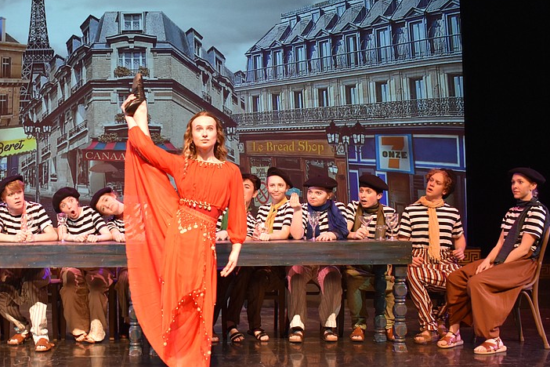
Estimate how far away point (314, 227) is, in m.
5.33
